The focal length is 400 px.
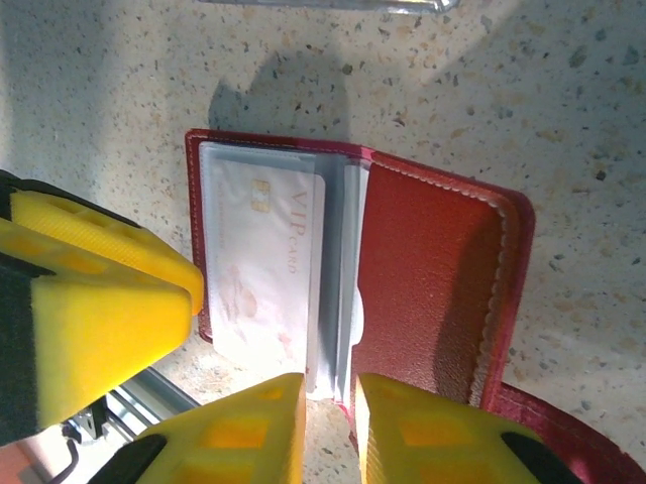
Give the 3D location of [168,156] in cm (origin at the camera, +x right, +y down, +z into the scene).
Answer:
(-7.6, -4.4, 19.2)

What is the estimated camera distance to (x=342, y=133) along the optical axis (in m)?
0.131

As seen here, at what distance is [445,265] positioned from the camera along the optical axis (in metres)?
0.114

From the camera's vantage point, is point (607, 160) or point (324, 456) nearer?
point (607, 160)

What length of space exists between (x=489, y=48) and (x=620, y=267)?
2.49 inches

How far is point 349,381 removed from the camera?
0.484 feet

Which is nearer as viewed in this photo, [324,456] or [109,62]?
[324,456]

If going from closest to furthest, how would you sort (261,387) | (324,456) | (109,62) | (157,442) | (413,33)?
(157,442), (261,387), (413,33), (324,456), (109,62)

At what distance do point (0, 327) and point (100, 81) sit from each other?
0.583 feet

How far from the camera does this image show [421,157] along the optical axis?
0.118m

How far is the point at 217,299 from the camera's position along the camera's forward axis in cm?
17.6

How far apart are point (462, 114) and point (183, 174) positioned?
0.133m

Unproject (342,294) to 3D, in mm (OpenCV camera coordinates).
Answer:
(6, 17, 139)

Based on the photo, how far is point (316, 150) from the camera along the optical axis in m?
0.134

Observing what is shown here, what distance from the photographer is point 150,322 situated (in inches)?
3.98

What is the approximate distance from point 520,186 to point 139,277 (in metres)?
0.102

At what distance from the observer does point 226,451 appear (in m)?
0.059
